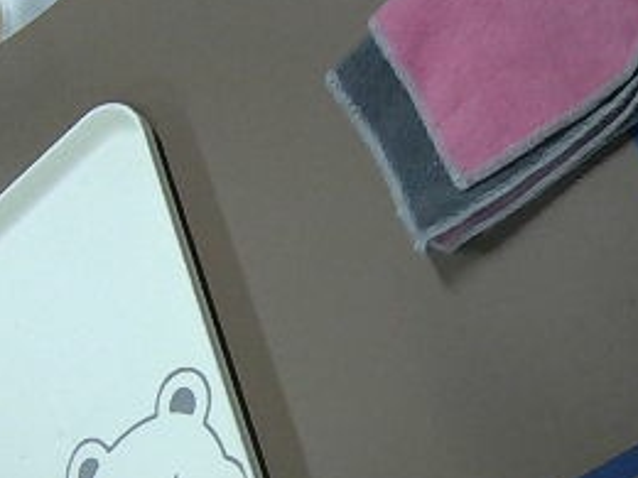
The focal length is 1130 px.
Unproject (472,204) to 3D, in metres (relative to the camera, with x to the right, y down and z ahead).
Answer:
(0.060, -0.014, 0.445)

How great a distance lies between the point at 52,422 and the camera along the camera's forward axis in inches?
23.45

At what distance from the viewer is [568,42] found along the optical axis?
42.7 centimetres

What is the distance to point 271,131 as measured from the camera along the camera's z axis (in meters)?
0.54

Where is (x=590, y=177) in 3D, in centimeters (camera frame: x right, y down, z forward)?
(10.2, -2.3, 41.9)

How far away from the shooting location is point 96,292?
0.59m

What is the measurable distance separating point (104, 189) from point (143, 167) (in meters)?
0.03

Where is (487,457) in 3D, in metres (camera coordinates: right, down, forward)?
(0.063, 0.083, 0.421)

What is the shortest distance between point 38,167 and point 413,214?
25.3 centimetres

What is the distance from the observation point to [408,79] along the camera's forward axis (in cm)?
48.0

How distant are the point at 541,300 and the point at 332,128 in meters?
0.14

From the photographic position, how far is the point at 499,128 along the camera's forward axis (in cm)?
44.2

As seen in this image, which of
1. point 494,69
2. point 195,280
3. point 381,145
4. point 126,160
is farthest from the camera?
point 126,160

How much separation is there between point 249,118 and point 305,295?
9.9 centimetres

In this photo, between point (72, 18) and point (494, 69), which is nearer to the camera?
point (494, 69)

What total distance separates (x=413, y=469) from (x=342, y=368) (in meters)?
0.06

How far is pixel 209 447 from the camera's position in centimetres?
51.6

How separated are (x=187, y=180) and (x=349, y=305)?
12.9cm

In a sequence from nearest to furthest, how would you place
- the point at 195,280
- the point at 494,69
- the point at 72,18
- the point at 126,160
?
the point at 494,69
the point at 195,280
the point at 126,160
the point at 72,18

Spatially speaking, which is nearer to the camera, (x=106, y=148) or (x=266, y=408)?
(x=266, y=408)

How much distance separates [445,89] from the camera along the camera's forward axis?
1.521 feet

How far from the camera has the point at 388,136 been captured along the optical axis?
1.588 ft

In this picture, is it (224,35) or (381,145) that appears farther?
(224,35)
